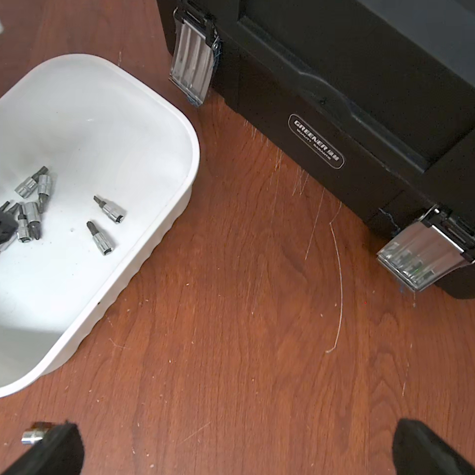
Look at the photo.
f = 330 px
the big black toolbox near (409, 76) offset left or right of the fingertips: right 93 mm
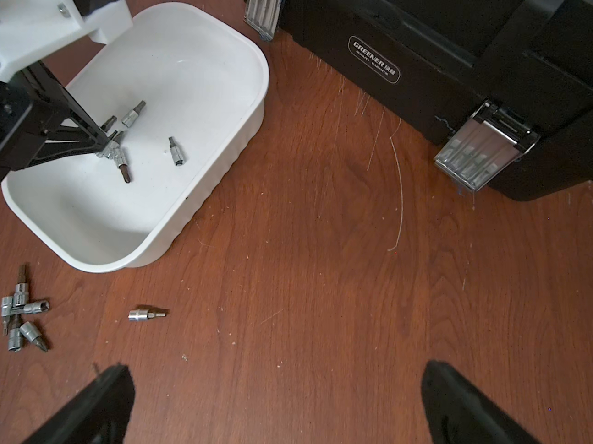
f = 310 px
the white storage box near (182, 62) offset left or right of the fingertips: left 121 mm
